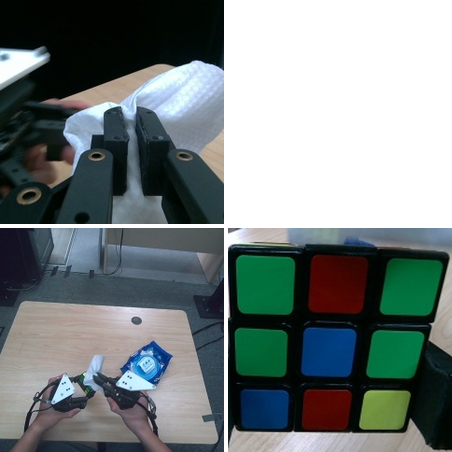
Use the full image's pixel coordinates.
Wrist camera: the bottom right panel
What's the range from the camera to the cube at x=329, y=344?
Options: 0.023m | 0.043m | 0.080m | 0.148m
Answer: 0.080m
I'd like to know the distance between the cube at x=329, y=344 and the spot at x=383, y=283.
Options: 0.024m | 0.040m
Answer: 0.024m
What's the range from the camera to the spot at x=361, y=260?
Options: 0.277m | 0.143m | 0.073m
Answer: 0.073m
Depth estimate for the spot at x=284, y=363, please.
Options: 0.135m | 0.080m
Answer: 0.080m
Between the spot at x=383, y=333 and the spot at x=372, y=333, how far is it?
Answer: 0.003m
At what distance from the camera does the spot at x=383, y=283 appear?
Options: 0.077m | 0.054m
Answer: 0.077m
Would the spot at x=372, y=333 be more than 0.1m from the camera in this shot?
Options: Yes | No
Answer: No
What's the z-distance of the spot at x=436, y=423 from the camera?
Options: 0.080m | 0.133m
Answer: 0.080m
